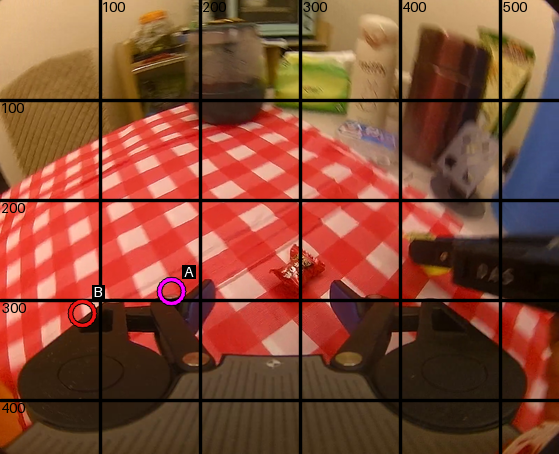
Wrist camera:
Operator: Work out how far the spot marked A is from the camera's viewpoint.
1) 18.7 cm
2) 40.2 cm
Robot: 1) 18.7 cm
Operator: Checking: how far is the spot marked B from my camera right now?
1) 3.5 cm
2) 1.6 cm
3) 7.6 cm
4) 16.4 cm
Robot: 4) 16.4 cm
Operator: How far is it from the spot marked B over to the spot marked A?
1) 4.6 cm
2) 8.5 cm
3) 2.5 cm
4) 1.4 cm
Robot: 2) 8.5 cm
